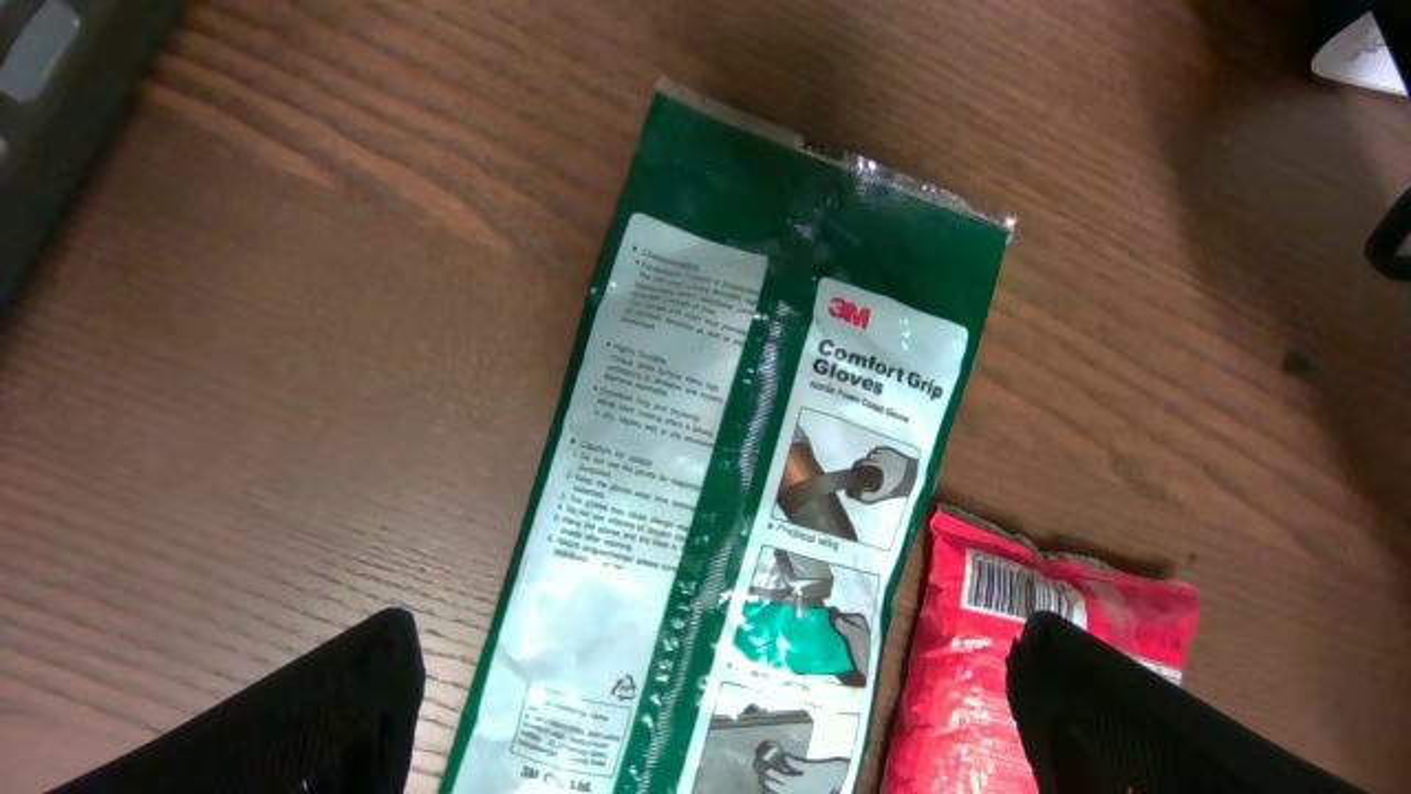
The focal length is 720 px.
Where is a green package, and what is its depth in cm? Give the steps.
Location: (790, 290)
Opposite edges: (549, 435), (914, 538)
Size in pixels = √((914 - 549)² + (538 - 435)²) = 379 px
Real size ≈ 13.2 cm
Depth = focal length × real size / size in pixels = 720 × 13.2 / 379 = 25.1 cm
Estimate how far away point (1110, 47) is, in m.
0.293
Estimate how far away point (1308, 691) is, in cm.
29.5
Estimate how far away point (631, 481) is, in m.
0.235
